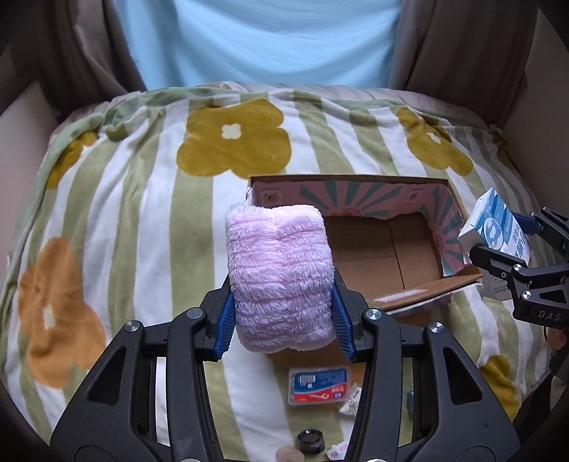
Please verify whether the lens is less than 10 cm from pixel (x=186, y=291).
No.

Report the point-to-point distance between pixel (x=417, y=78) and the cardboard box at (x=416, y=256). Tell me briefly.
It comes to 77.1 cm.

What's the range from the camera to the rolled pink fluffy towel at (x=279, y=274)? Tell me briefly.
I'd say 9.4 cm.

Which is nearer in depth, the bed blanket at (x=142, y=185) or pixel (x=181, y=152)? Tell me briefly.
That's the bed blanket at (x=142, y=185).

